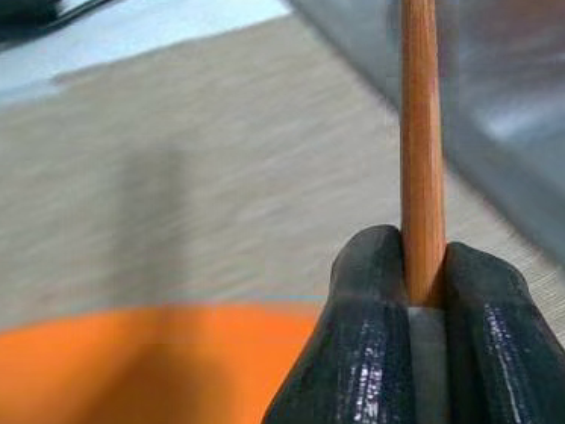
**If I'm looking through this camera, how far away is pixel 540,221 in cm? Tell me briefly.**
Its depth is about 23.2 centimeters.

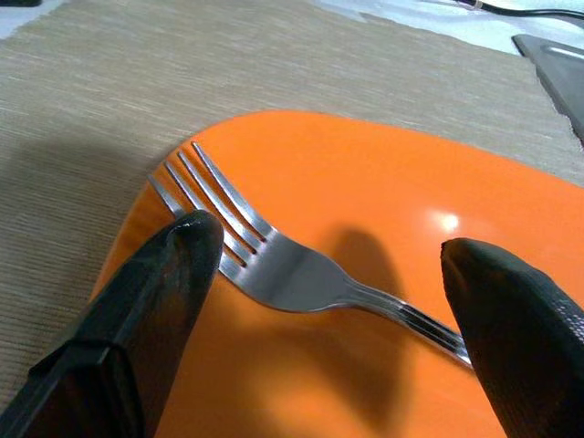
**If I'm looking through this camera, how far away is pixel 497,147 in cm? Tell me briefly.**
Its depth is about 21.7 centimeters.

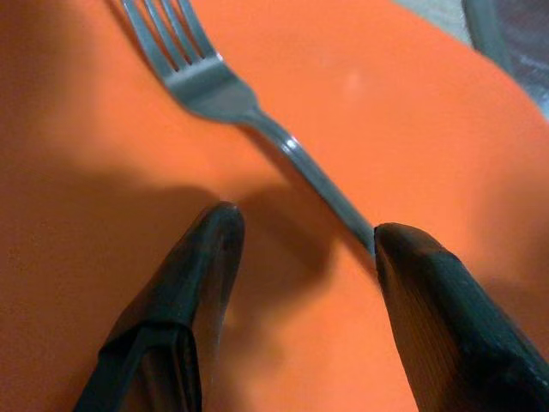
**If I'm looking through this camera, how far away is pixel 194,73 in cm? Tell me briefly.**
Its depth is about 12.3 centimeters.

